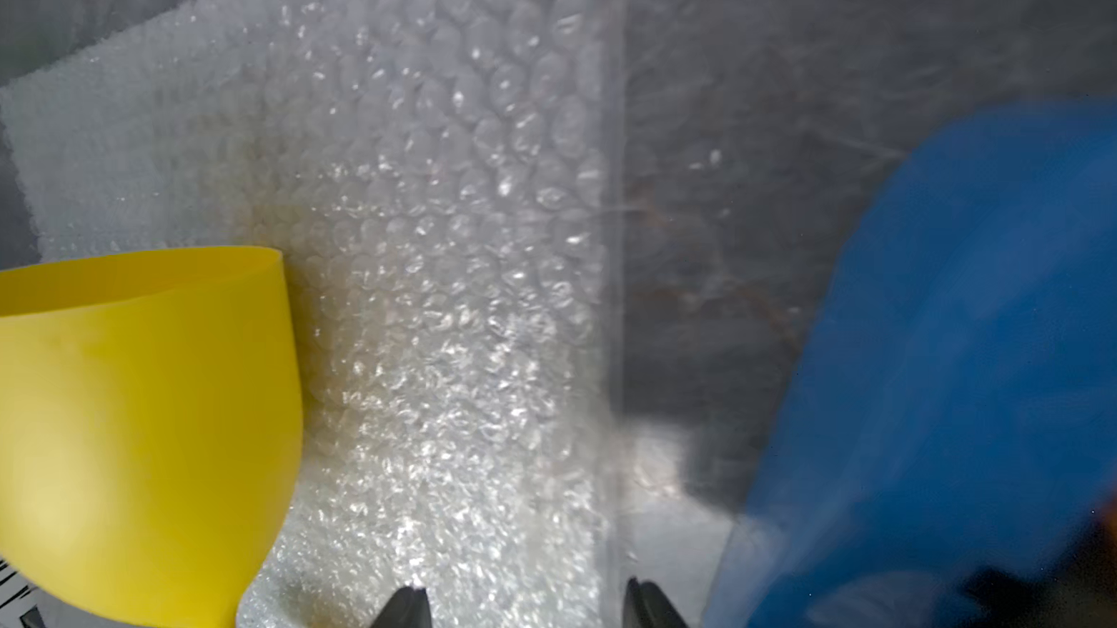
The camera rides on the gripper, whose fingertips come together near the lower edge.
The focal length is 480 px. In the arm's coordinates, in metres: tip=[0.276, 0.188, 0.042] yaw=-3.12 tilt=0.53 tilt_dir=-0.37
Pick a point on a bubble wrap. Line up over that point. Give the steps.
Bubble wrap: at (361, 111)
Going straight down, the gripper lands at: (594, 509)
Error right in the image ≈ -0.069 m
Error up in the image ≈ 0.093 m
Image right, in the arm's axes = (cos(yaw), sin(yaw)) = (cos(-3.12), sin(-3.12)) = (-1.000, -0.022)
Image up, in the arm's axes = (-sin(yaw), cos(yaw)) = (0.022, -1.000)
Move = error right × image right + error up × image up = -0.069 × (-1.000, -0.022) + 0.093 × (0.022, -1.000) = (0.071, -0.091) m
Goal = tip + move = (0.276, 0.188) + (0.071, -0.091) = (0.347, 0.097) m
Distance to move = √(0.071² + (-0.091)²) = 0.115 m
Lined up to begin with (within 0.02 m)? 0.115 ≥ 0.02, so no
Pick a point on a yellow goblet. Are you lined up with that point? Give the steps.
Yellow goblet: at (99, 391)
Going straight down, the gripper lands at: (594, 509)
Error right in the image ≈ -0.093 m
Error up in the image ≈ 0.034 m
Image right, in the arm's axes = (cos(yaw), sin(yaw)) = (cos(-3.12), sin(-3.12)) = (-1.000, -0.022)
Image up, in the arm's axes = (-sin(yaw), cos(yaw)) = (0.022, -1.000)
Move = error right × image right + error up × image up = -0.093 × (-1.000, -0.022) + 0.034 × (0.022, -1.000) = (0.094, -0.032) m
Goal = tip + move = (0.276, 0.188) + (0.094, -0.032) = (0.370, 0.156) m
Distance to move = √(0.094² + (-0.032)²) = 0.099 m
Lined up (within 0.02 m)? 0.099 ≥ 0.02, so no
